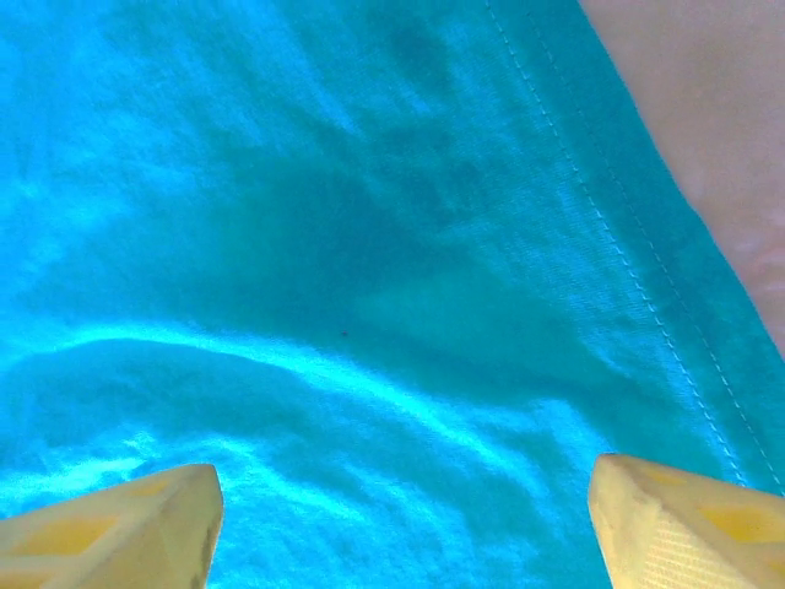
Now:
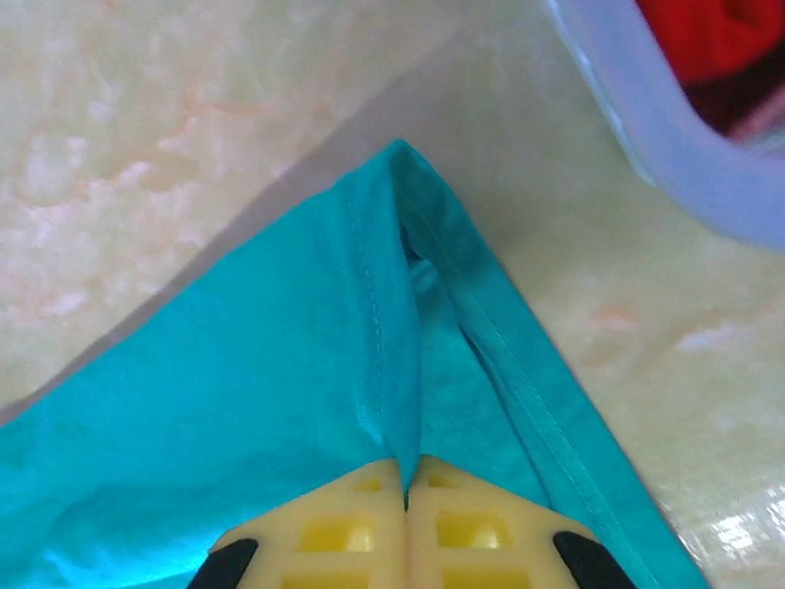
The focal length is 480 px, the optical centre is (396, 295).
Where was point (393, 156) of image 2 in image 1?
out of view
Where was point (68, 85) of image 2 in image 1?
out of view
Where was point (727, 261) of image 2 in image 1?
out of view
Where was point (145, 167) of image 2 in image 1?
out of view
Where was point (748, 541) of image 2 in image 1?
out of view
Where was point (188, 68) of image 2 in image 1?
out of view
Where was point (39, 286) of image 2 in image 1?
out of view
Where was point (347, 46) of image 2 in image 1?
out of view
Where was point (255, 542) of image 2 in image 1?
on the gripper
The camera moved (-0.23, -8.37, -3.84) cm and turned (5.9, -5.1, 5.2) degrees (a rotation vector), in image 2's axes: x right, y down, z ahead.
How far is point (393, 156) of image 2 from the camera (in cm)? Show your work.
In image 1: out of view, so can't triangulate
Depth ≈ 14.3 cm
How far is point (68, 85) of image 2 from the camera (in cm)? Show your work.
In image 1: out of view, so can't triangulate
Depth ≈ 19.3 cm
